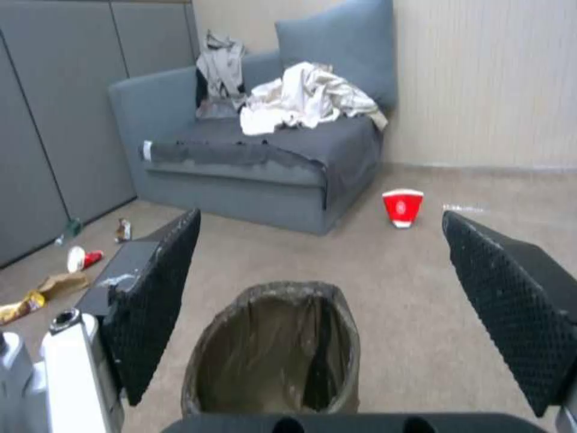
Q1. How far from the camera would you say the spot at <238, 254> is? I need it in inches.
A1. 48.3 inches

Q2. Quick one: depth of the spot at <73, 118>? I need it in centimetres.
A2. 164.8 centimetres

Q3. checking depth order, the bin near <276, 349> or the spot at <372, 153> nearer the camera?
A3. The bin near <276, 349>

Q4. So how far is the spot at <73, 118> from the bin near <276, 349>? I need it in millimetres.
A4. 1723 millimetres

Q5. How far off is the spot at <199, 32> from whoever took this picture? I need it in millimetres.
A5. 2159 millimetres

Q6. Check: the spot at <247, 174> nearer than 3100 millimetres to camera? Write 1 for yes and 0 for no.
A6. 1

